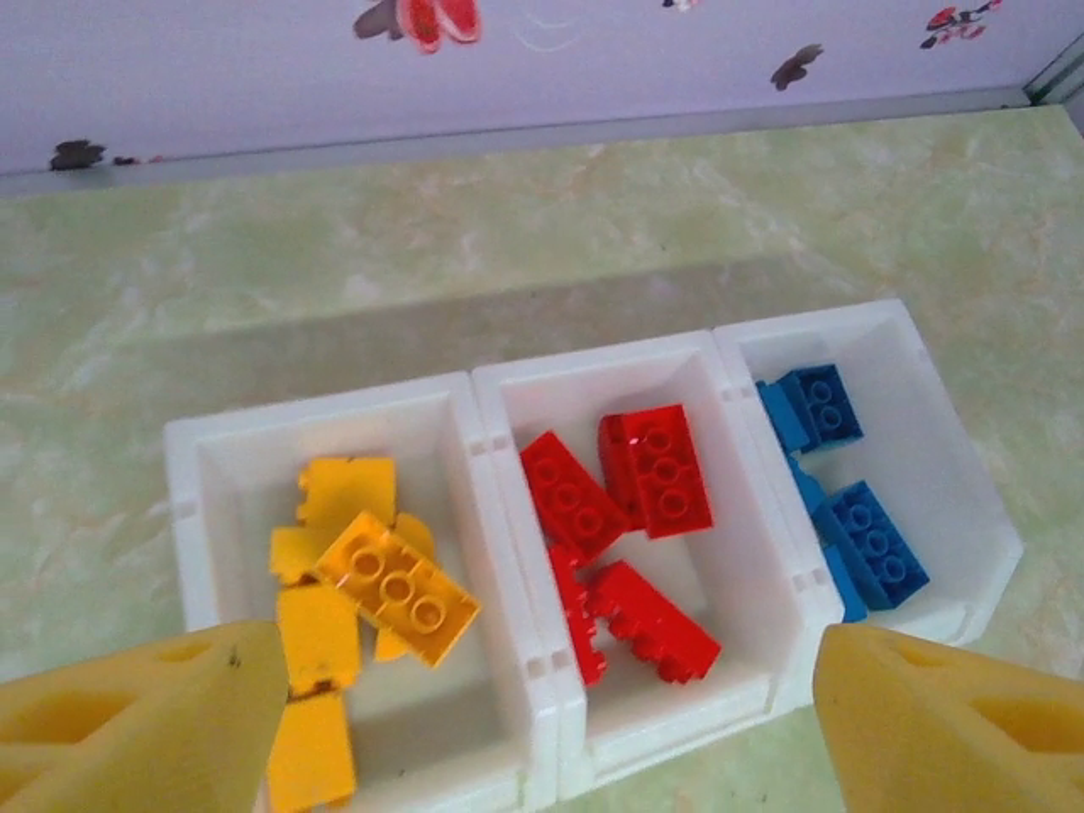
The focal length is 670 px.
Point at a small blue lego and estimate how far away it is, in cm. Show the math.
Location: (791, 436)
Endpoints: (766, 383), (798, 448)
Size in pixels = sqrt((798 - 766)**2 + (448 - 383)**2) = 72 px
True size ~ 4.0 cm
Depth = focal length * true size / size in pixels = 670 * 4.0 / 72 = 37.2 cm
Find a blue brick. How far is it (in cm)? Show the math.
Location: (852, 524)
Endpoints: (832, 495), (903, 600)
Size in pixels = sqrt((903 - 832)**2 + (600 - 495)**2) = 127 px
True size ~ 6.6 cm
Depth = focal length * true size / size in pixels = 670 * 6.6 / 127 = 34.8 cm
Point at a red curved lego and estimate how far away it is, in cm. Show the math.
Location: (664, 636)
Endpoints: (595, 577), (705, 673)
Size in pixels = sqrt((705 - 595)**2 + (673 - 577)**2) = 146 px
True size ~ 6.6 cm
Depth = focal length * true size / size in pixels = 670 * 6.6 / 146 = 30.3 cm
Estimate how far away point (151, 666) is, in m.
0.075
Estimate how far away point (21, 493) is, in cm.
30.1
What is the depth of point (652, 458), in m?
0.331
